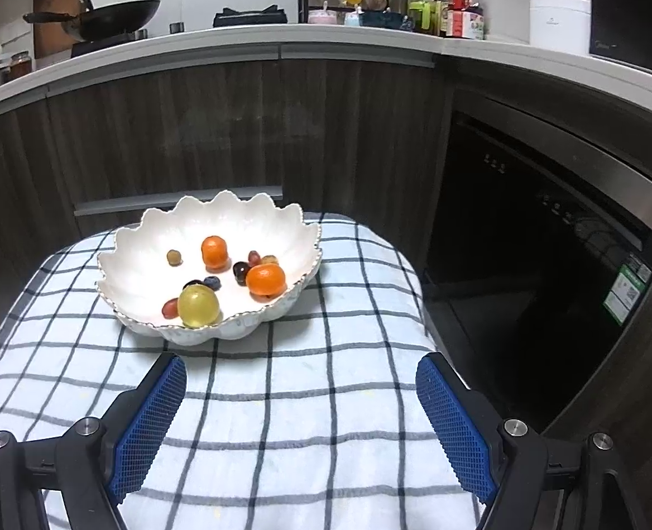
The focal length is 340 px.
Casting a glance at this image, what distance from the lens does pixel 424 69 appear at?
683 mm

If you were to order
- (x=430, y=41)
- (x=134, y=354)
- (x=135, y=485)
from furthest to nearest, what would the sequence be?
(x=430, y=41)
(x=134, y=354)
(x=135, y=485)

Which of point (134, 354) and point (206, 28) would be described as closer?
point (134, 354)

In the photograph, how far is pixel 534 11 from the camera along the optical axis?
0.56 metres

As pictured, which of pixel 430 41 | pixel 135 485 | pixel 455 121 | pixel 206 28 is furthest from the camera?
pixel 206 28

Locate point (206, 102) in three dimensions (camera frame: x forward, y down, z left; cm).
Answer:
(66.6, -35.9, 25.8)

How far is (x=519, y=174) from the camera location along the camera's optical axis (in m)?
0.52

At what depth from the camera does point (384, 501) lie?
217 mm

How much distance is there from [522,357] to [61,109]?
3.743 feet

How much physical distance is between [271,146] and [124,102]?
0.37 metres

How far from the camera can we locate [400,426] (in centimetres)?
27.5

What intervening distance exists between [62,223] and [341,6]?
3.493 feet

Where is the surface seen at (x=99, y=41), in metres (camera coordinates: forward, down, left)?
(0.669, -0.645, 0.636)

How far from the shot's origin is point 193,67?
61.3 centimetres

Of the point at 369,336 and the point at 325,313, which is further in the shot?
the point at 325,313

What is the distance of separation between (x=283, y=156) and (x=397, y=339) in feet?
1.83

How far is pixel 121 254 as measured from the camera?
1.320 ft

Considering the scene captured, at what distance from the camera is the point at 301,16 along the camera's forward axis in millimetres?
892

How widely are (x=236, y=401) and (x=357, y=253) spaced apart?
276 millimetres

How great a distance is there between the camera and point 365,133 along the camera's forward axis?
2.501 ft

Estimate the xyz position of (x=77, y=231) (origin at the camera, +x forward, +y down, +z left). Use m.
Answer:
(0.782, -0.093, 0.695)

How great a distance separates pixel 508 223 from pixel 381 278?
304 millimetres

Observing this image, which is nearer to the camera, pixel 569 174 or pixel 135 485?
pixel 135 485
